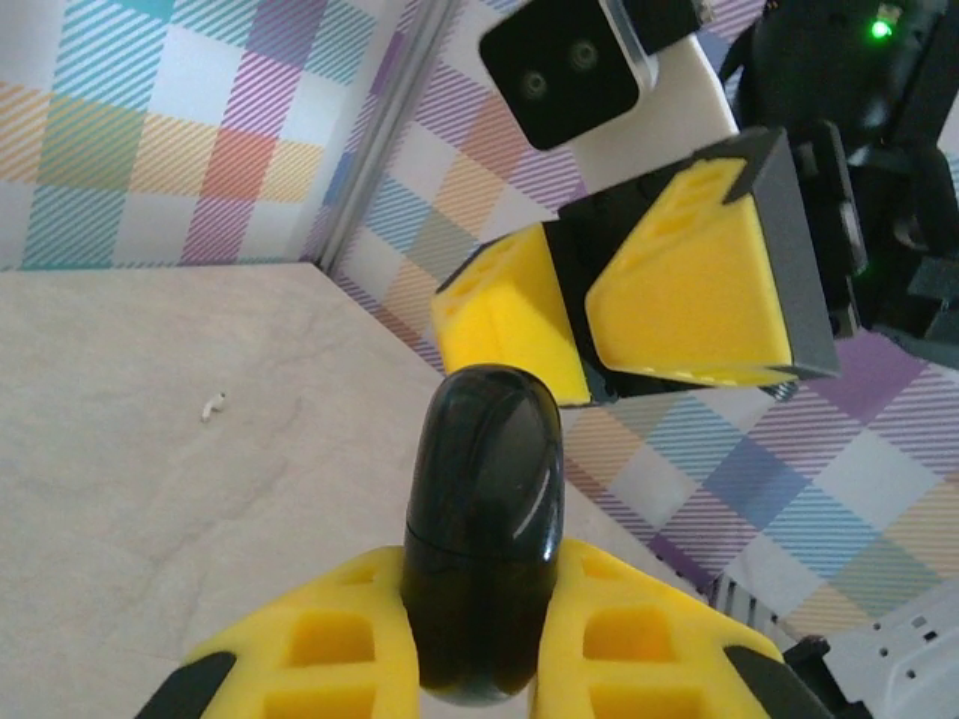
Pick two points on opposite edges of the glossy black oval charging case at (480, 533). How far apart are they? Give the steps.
Real size ~ 1.9 cm
Edges: (406, 527), (560, 541)
Size in the image = sqrt((560 - 406)**2 + (541 - 527)**2) = 155 px
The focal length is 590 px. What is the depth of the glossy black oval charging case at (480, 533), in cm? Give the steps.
Distance from the camera = focal length * real size / size in the image = 590 * 1.9 / 155 = 7.2 cm
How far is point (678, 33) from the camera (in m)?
0.163
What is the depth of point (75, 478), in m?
0.409
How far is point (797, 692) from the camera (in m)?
0.054
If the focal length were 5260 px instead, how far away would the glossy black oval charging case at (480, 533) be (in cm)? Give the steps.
Distance from the camera = focal length * real size / size in the image = 5260 * 1.9 / 155 = 64.5 cm
